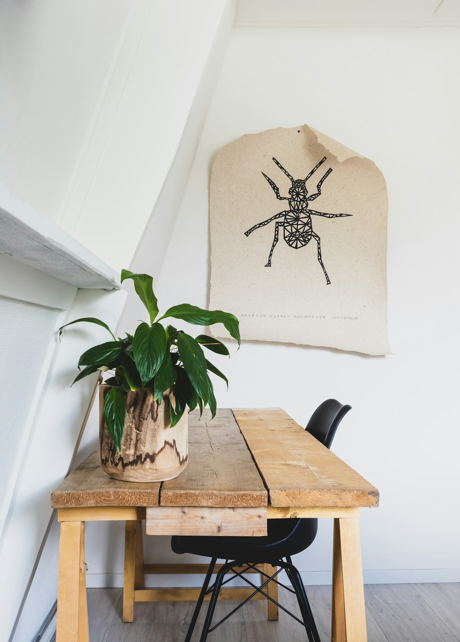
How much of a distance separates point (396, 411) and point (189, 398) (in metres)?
1.48

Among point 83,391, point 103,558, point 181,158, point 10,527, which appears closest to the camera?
point 10,527

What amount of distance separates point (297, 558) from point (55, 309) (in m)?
1.61

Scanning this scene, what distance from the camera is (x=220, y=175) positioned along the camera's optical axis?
2.11 m

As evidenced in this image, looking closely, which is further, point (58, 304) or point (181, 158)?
point (181, 158)

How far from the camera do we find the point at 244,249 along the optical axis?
81.5 inches

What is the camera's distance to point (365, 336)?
204cm

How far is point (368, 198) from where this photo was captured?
211cm

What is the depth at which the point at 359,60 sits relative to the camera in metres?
2.23

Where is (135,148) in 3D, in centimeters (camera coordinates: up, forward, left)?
(48, 123, 26)

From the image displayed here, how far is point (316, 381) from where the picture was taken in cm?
207

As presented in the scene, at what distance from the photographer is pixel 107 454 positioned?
0.91 m

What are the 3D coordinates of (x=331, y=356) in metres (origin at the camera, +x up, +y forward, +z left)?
(-0.17, 2.08, -0.48)

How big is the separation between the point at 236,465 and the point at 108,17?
115 centimetres

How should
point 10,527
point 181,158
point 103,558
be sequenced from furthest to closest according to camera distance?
point 103,558 → point 181,158 → point 10,527

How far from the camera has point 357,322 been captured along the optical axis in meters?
2.04

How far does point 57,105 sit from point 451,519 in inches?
88.2

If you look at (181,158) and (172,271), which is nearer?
(181,158)

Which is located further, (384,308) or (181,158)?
(384,308)

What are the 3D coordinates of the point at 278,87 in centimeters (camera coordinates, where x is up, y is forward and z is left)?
(116, 221, -24)

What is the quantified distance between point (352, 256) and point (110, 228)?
4.14 ft

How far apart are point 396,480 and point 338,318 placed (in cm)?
79

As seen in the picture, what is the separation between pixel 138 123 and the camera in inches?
49.0
